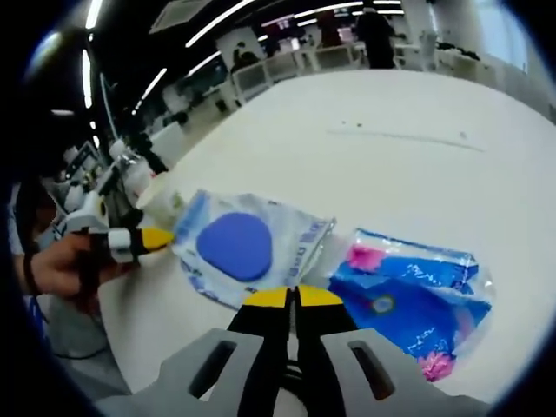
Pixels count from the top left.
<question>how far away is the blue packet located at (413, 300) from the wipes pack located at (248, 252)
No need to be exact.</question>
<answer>About 15cm.</answer>
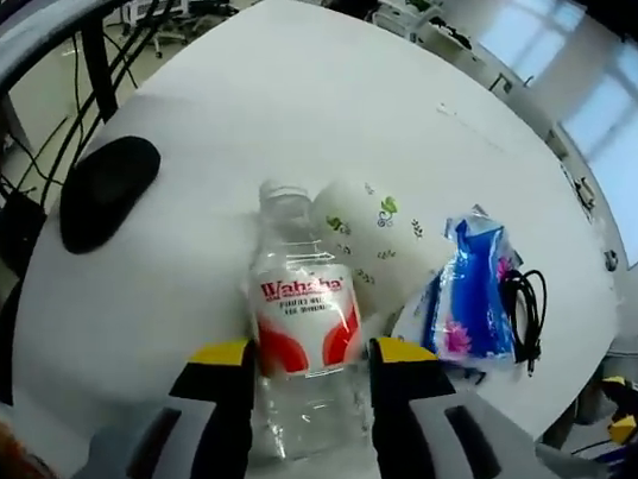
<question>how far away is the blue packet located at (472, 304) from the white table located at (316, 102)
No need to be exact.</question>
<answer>About 27cm.</answer>
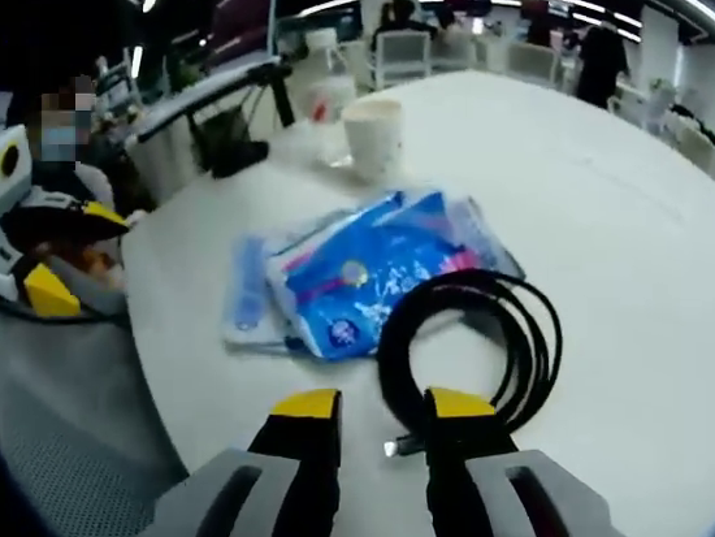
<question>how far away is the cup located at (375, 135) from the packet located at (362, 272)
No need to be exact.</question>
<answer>About 14cm.</answer>
